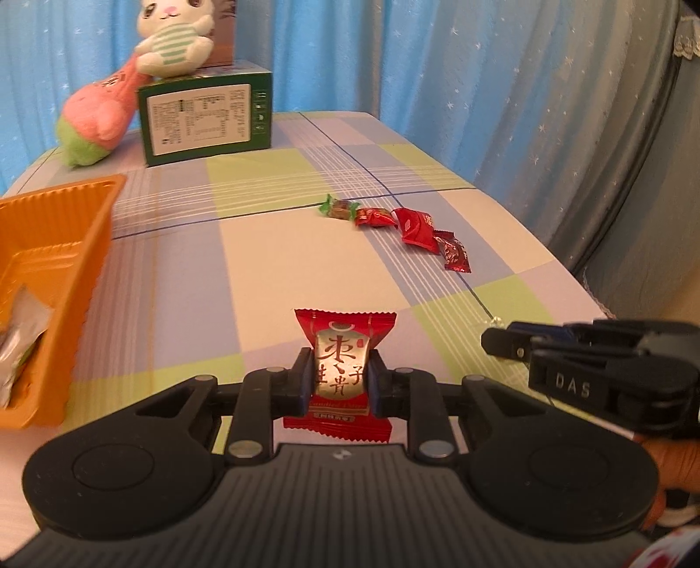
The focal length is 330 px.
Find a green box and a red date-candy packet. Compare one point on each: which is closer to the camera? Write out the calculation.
Green box: at (215, 111), depth ≈ 41.4 cm
Red date-candy packet: at (368, 216), depth ≈ 35.6 cm
Depths: 35.6 < 41.4
Closer: red date-candy packet
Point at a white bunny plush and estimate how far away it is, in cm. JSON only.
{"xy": [173, 48], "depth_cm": 34.0}
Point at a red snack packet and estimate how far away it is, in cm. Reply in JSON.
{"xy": [453, 251], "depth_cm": 32.8}
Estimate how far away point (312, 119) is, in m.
0.644
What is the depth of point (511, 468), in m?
0.049
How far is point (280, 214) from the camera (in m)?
0.362
